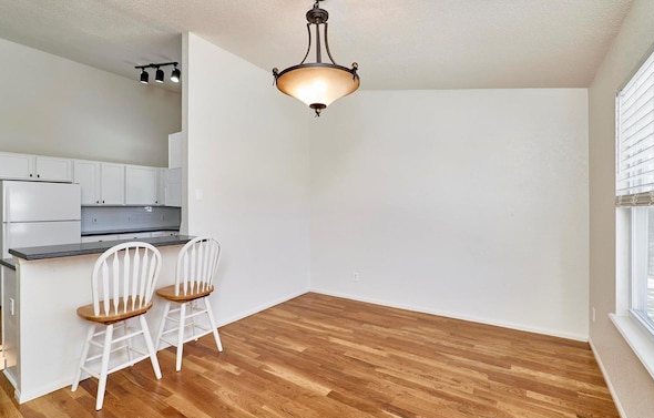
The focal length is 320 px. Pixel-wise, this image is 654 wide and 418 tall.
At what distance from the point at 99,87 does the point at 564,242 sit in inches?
248

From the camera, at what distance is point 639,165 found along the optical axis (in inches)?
68.9

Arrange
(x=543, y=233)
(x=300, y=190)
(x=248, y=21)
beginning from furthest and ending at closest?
(x=300, y=190) → (x=543, y=233) → (x=248, y=21)

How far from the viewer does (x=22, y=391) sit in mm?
2026

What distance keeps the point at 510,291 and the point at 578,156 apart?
58.3 inches

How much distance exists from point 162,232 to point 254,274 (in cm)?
252

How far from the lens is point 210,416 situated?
191 centimetres

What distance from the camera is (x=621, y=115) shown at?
206 centimetres

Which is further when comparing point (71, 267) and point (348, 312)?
point (348, 312)

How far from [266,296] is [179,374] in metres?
1.60

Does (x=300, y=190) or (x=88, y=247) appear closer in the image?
(x=88, y=247)

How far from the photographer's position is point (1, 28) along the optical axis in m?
3.43

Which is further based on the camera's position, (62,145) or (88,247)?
(62,145)

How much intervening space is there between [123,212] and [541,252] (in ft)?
18.8

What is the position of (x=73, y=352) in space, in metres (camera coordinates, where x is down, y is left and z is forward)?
(1.01, 1.79, 2.26)

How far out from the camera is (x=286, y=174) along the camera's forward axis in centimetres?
423

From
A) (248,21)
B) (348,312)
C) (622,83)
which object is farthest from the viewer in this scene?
(348,312)

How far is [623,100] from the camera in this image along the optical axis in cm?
203

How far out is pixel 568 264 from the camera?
3103 millimetres

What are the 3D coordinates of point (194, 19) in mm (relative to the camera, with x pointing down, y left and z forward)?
(-1591, 1112, 2674)

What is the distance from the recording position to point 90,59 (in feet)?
13.8

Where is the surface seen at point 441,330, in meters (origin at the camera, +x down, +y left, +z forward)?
(1.24, -1.17, 3.23)

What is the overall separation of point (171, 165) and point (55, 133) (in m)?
1.90
